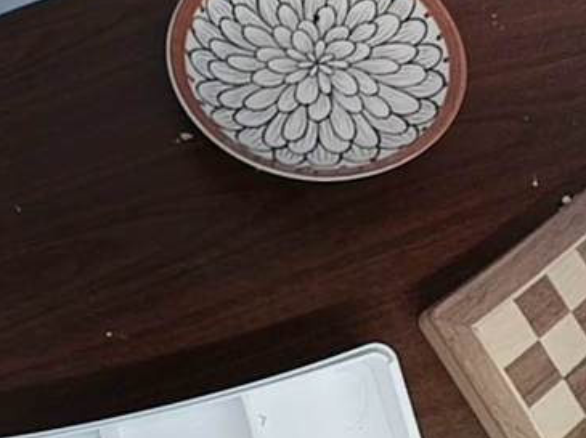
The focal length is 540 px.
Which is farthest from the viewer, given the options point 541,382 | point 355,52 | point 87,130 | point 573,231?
point 355,52

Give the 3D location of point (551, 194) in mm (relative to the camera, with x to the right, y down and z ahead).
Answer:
(189, -16, 365)

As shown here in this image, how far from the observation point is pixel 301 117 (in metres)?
0.36

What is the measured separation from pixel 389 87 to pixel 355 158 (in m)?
0.07

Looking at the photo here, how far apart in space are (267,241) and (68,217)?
133 millimetres

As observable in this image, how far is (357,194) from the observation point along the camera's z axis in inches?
14.00

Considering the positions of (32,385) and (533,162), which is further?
(533,162)

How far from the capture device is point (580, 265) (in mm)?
323

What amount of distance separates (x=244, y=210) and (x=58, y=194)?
0.13 metres

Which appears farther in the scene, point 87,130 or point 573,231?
point 87,130

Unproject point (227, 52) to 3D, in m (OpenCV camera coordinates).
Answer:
(-0.046, -0.120, 0.373)

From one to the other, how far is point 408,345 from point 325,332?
0.05 m

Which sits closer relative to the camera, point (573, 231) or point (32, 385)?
point (32, 385)

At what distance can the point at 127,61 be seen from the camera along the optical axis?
1.248ft

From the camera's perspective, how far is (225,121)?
13.61 inches

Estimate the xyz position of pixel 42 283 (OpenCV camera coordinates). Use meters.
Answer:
(-0.161, 0.042, 0.322)

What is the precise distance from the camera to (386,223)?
35.0 centimetres

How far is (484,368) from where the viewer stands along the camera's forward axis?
0.30 m

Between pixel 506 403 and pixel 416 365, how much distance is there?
6.1cm

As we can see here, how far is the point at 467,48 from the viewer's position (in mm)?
404

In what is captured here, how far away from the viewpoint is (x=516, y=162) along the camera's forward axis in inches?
14.64

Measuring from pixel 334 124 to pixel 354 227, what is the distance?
0.07 m

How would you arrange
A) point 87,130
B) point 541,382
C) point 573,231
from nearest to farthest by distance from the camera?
point 541,382 < point 573,231 < point 87,130
